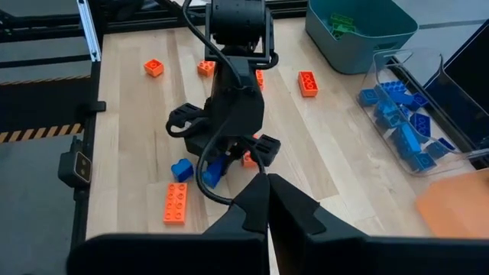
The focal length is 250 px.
To keep the blue block seen at (x=182, y=169) from colliding with the orange brick seen at (x=308, y=85), which sideways direction in the image should it not be moved, left or right? Answer: Right.
If motion from the orange brick seen at (x=308, y=85)'s position to the blue block seen at (x=182, y=169)'s position continued one more equal step, would it end up to the right or left of the blue block seen at (x=182, y=169)? Answer: Left.
